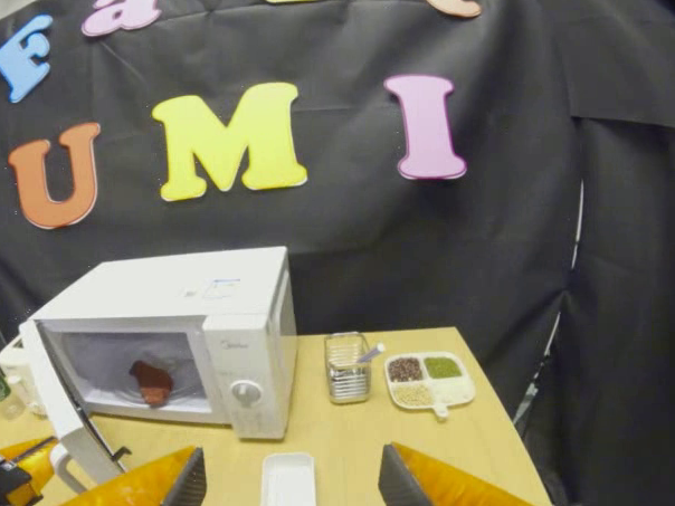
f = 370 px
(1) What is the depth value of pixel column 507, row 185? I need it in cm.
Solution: About 86.0 centimetres
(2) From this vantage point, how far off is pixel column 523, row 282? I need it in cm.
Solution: About 93.8 centimetres
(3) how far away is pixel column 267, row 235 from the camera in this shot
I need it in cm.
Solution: About 90.2 centimetres
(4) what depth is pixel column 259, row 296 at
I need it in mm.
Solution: About 490 millimetres
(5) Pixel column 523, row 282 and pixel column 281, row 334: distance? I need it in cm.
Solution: About 75.5 centimetres
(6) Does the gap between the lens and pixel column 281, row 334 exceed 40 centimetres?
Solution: Yes
